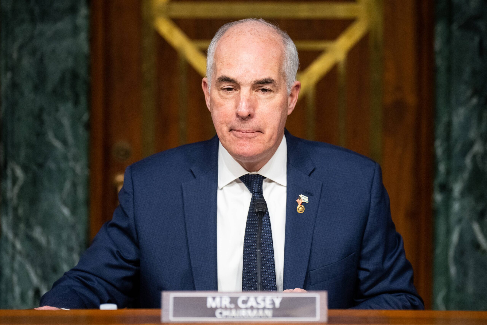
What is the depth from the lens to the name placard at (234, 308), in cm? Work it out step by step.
Opposite edges: (161, 306), (327, 306)
True size across the line of sight ≈ 26.9 cm
Size in pixels = 327 − 161 = 166 px
Focal length ≈ 3200 px
Distance = focal length × true size / size in pixels = 3200 × 26.9 / 166 = 518.6 cm
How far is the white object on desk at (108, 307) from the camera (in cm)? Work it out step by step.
Opposite edges: (99, 306), (117, 306)
True size across the line of sight ≈ 3.0 cm
Size in pixels = 117 − 99 = 18 px
Distance = focal length × true size / size in pixels = 3200 × 3.0 / 18 = 533.3 cm
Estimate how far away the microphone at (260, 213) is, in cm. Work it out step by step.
Opposite edges: (258, 198), (261, 290)
True size across the line of sight ≈ 15.4 cm
Size in pixels = √((261 − 258)² + (290 − 198)²) = 92 px
Distance = focal length × true size / size in pixels = 3200 × 15.4 / 92 = 535.7 cm
